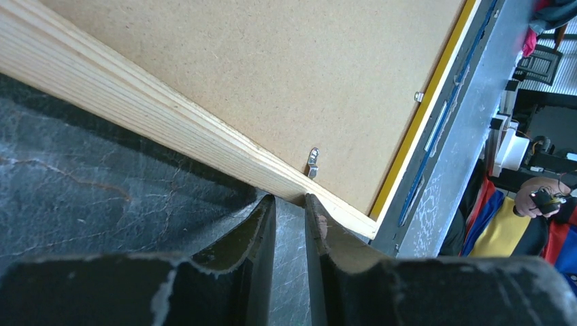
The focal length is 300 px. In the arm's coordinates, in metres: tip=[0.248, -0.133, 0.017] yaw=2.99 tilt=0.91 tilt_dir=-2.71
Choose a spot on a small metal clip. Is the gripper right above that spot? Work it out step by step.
Small metal clip: at (313, 169)
Going straight down, the gripper lands at: (289, 200)
Offset right in the image ≈ 0.024 m
Offset up in the image ≈ 0.007 m
Image right, in the arm's axes = (cos(yaw), sin(yaw)) = (cos(2.99), sin(2.99)) = (-0.989, 0.151)
Image up, in the arm's axes = (-sin(yaw), cos(yaw)) = (-0.151, -0.989)
Move = offset right × image right + offset up × image up = 0.024 × (-0.989, 0.151) + 0.007 × (-0.151, -0.989) = (-0.025, -0.003) m
Goal = tip + move = (0.248, -0.133) + (-0.025, -0.003) = (0.223, -0.136) m
Length of the move = √((-0.025)² + (-0.003)²) = 0.025 m
Lined up (within 0.02 m)? 0.025 ≥ 0.02, so no
